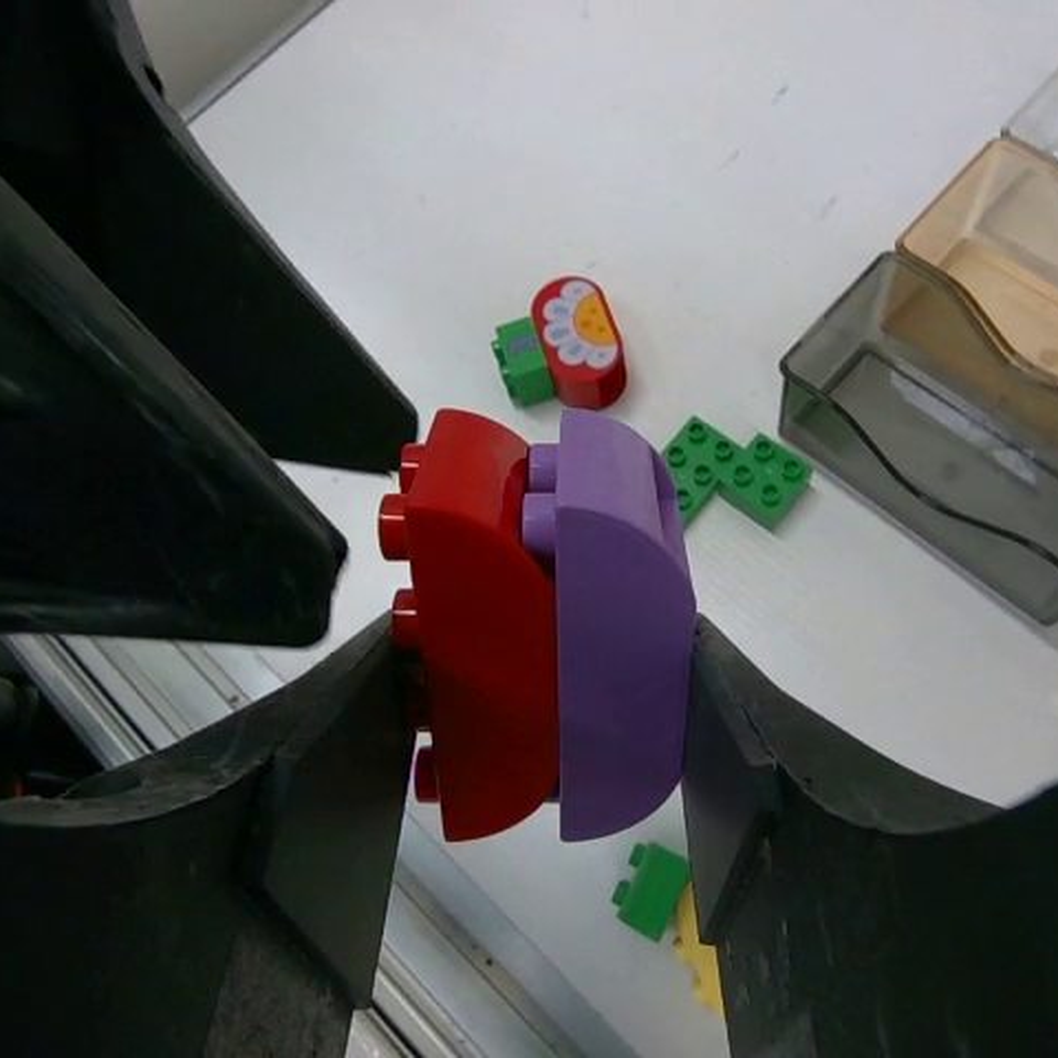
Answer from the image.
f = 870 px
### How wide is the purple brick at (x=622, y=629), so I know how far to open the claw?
roughly 1.9 cm

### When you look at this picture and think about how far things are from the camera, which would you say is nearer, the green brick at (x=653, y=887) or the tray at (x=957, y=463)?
the green brick

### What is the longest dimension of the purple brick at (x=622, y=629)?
roughly 6.5 cm

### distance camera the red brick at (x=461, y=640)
roughly 12.2 cm

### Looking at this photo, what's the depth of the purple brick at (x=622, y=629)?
roughly 11.9 cm

